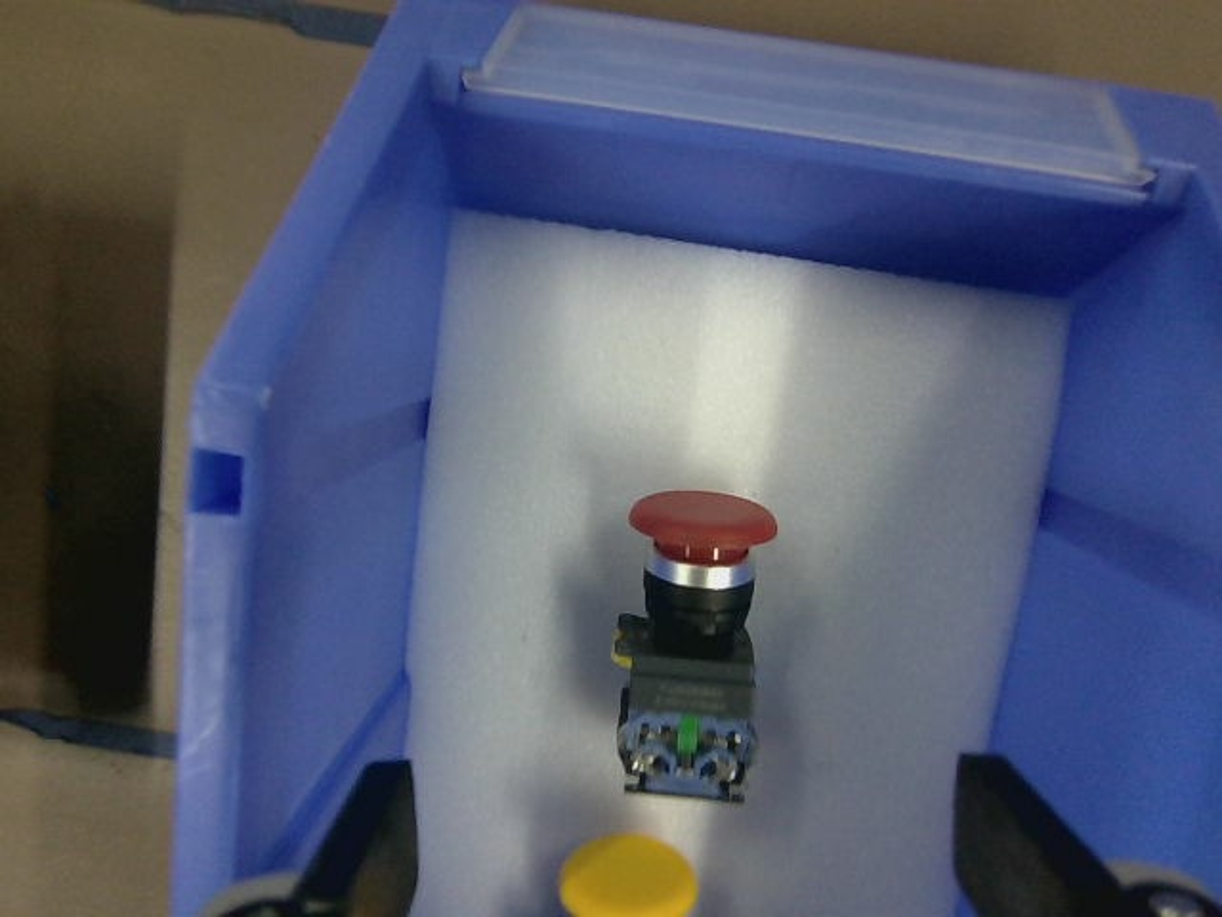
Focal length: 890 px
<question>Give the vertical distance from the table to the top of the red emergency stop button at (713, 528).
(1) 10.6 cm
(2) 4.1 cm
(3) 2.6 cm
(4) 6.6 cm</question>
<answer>(4)</answer>
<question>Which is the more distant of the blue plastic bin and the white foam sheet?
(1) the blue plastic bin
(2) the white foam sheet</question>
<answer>(2)</answer>
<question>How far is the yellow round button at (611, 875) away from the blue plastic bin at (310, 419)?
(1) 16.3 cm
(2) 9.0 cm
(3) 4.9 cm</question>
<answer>(1)</answer>
